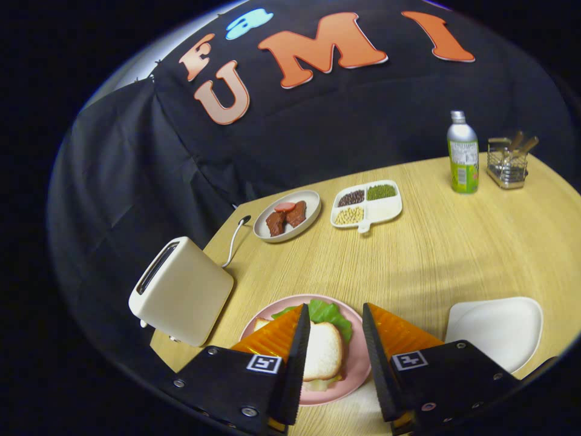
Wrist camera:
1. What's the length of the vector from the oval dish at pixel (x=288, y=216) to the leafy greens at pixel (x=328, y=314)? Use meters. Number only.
0.336
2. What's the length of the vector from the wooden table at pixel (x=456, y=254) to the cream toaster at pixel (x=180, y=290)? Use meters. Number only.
0.460
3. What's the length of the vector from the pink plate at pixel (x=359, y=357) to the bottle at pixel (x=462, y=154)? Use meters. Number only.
0.401
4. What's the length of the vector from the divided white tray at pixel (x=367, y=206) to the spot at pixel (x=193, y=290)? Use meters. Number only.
0.403
